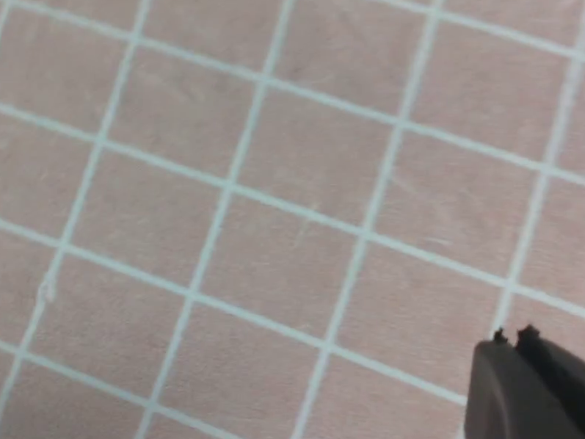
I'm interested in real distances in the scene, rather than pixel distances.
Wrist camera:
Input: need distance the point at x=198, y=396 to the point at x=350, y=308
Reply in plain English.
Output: It's about 5.9cm.
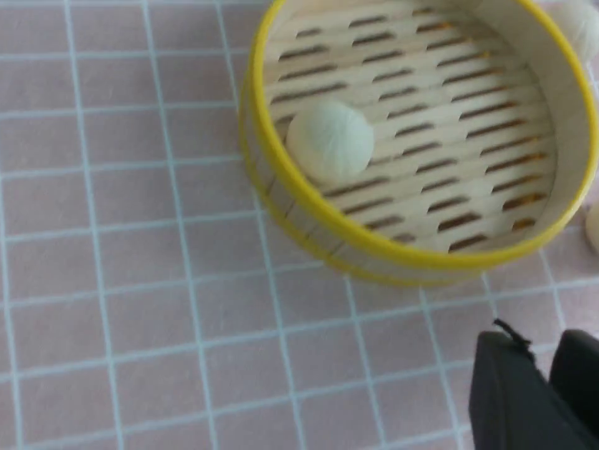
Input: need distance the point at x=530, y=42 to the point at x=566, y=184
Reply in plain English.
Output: It's about 9.8cm.
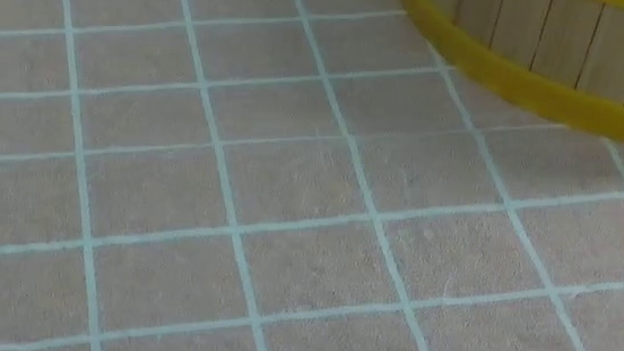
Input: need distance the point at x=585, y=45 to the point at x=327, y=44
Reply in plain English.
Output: It's about 10.3cm.
